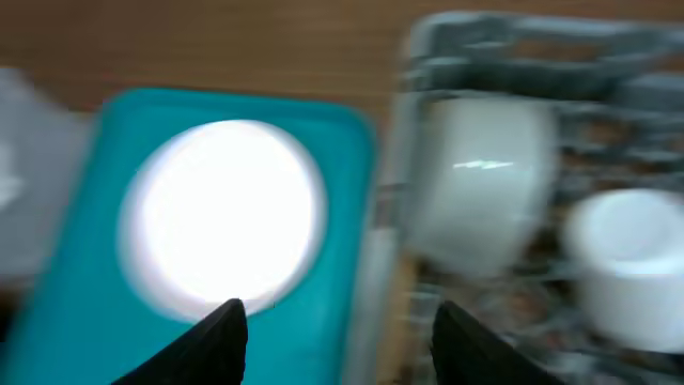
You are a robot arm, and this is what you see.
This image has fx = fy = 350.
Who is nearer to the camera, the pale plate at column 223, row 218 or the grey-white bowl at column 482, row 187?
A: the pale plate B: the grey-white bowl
B

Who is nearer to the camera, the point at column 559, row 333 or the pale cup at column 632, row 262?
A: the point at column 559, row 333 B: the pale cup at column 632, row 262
B

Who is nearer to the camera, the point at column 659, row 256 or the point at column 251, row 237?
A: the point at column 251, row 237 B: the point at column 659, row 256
B

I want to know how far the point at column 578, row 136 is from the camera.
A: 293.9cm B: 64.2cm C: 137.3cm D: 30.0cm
D

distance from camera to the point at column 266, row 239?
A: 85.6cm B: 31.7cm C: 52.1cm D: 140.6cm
B

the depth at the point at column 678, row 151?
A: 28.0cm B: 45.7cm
A

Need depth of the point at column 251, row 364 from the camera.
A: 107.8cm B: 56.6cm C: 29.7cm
C

